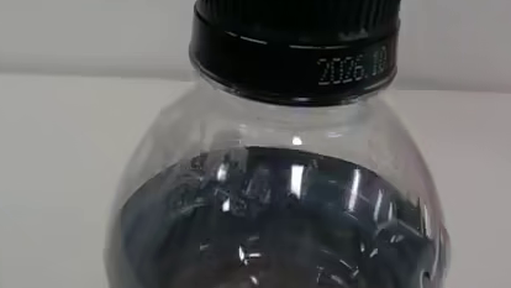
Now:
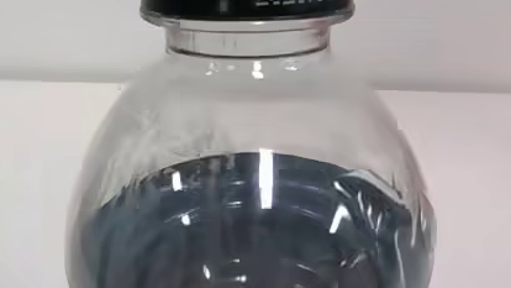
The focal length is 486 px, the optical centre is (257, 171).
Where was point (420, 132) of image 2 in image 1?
[428, 129]
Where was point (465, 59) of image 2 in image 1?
[473, 59]
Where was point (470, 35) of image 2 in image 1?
[478, 35]
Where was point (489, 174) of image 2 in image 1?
[496, 170]
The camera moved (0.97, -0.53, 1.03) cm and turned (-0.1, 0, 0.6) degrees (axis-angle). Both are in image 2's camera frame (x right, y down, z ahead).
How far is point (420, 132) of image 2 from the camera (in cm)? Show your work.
Same point in image 1: (428, 129)
Lens distortion: small
With the camera's turn undone = (428, 129) rotated by (0.1, 0, -0.6) degrees = (428, 126)
Parallax in x = 428 - 420 = 8 px, too small to triangulate
Depth by eye ≈ 35.1 cm
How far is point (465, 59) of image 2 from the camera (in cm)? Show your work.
Same point in image 1: (473, 59)
Lens distortion: small
With the camera's turn undone = (473, 59) rotated by (0.1, 0, -0.6) degrees = (472, 56)
Parallax in x = 472 - 465 = 7 px, too small to triangulate
Depth by eye ≈ 38.4 cm
